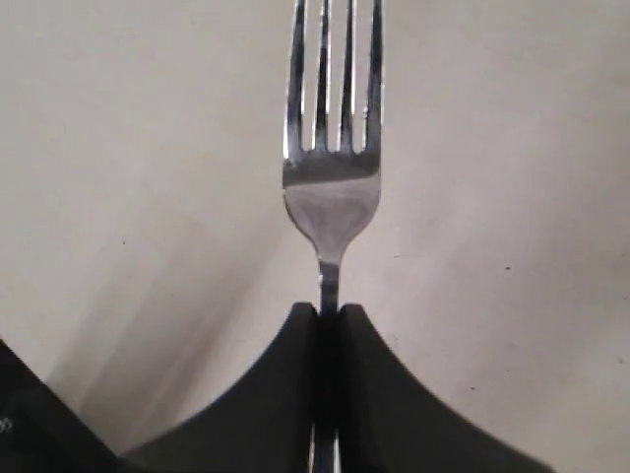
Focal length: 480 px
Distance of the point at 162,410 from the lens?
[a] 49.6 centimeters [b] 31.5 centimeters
b
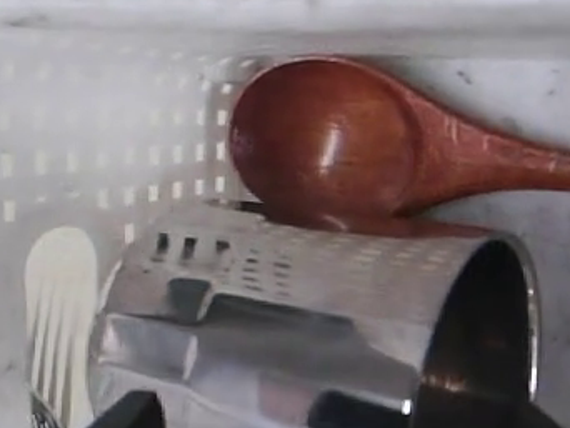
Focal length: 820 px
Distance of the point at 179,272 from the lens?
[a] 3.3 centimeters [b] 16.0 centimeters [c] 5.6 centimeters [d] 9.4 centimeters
b
